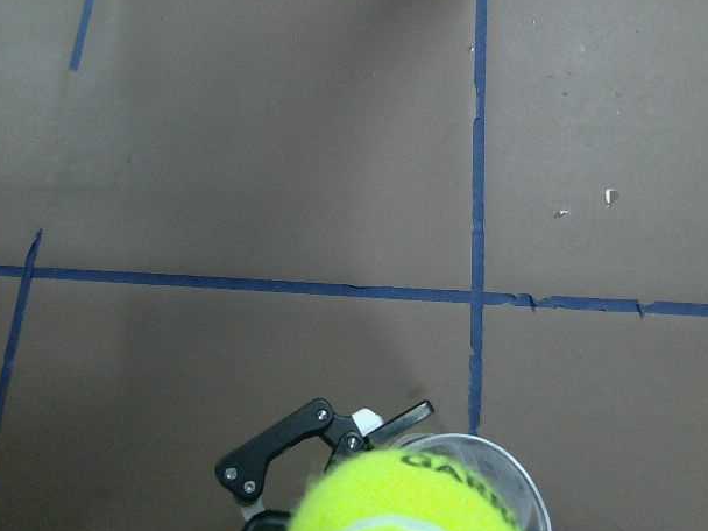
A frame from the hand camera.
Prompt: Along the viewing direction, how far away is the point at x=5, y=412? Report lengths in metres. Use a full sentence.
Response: The range from the camera to the point at x=5, y=412 is 0.460 metres.

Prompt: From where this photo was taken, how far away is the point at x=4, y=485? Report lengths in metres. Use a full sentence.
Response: Looking through the camera, the point at x=4, y=485 is about 0.446 metres away.

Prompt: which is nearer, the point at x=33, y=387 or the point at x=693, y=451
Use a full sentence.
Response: The point at x=33, y=387 and the point at x=693, y=451 differ in depth, and the closer of them is the point at x=693, y=451.

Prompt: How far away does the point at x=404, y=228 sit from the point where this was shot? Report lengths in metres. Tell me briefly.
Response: The point at x=404, y=228 sits 0.460 metres from the camera.

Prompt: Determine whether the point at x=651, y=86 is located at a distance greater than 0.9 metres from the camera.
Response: No.

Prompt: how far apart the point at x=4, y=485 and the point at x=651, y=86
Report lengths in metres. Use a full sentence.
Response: The real-world distance between the point at x=4, y=485 and the point at x=651, y=86 is approximately 0.644 metres.

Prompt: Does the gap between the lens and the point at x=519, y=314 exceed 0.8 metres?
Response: No.

